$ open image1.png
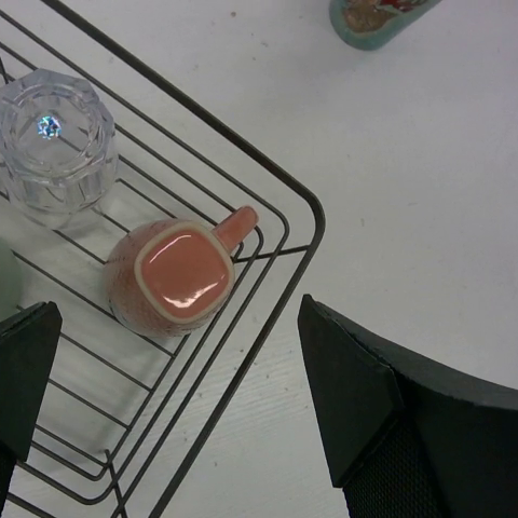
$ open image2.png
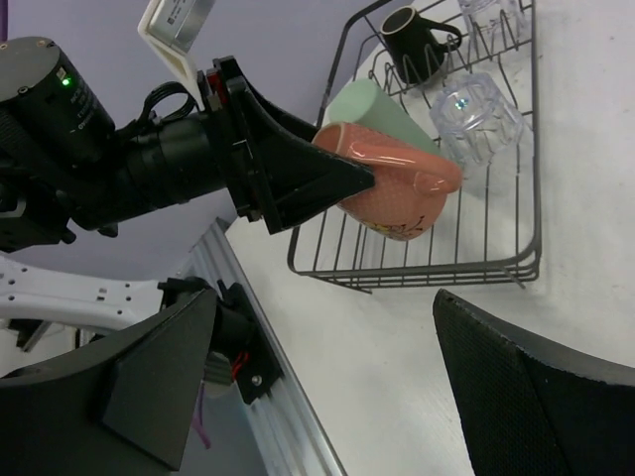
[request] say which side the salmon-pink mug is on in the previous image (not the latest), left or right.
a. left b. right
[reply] a. left
